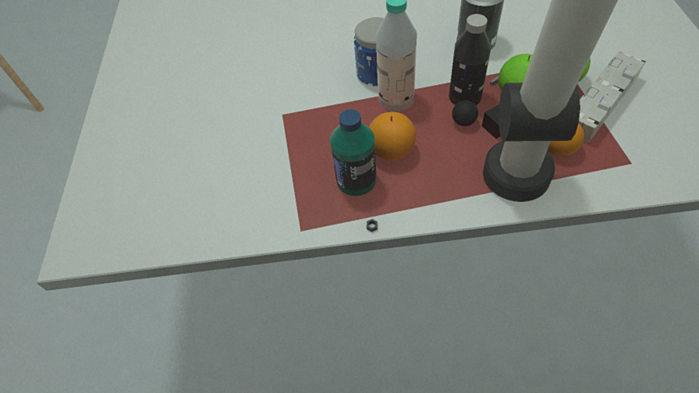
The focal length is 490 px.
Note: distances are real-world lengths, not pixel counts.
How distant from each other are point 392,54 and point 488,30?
0.236 metres

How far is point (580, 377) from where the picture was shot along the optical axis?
127.1 cm

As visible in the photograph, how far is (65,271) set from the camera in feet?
2.394

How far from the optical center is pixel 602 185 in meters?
0.746

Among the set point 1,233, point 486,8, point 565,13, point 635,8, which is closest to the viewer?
point 565,13

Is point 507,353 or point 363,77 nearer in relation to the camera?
point 363,77

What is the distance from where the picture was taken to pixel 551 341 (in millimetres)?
1329

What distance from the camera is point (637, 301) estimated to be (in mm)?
1373

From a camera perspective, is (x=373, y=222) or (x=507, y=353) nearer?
(x=373, y=222)

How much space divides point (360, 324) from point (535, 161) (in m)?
0.845

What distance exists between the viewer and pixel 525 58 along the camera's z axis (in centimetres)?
81.0

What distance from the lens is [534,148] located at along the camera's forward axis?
667mm

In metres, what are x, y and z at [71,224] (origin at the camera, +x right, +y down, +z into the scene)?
(-0.437, 0.045, 0.778)

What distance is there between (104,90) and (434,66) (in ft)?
2.082

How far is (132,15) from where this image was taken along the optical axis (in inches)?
43.13

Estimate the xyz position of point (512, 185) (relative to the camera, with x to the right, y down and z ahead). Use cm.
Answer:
(23.5, -1.6, 71.6)

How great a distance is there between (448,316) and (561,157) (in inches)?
28.73

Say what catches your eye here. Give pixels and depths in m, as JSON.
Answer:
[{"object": "bottle", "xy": [353, 154], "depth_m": 0.687}, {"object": "ball", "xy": [465, 113], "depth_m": 0.801}]
